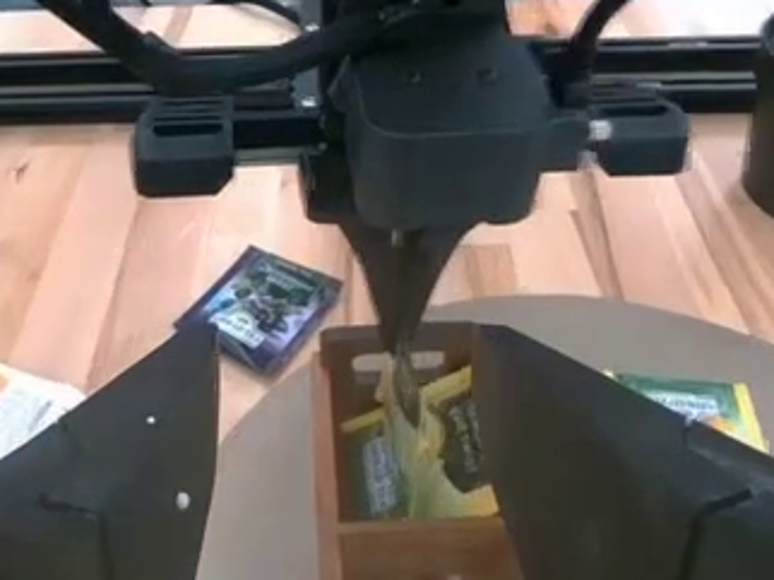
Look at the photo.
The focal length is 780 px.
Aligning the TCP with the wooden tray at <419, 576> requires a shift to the right.
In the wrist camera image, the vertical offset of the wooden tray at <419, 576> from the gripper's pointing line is nineteen centimetres down.
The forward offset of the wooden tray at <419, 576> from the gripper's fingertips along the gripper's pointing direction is fifteen centimetres.
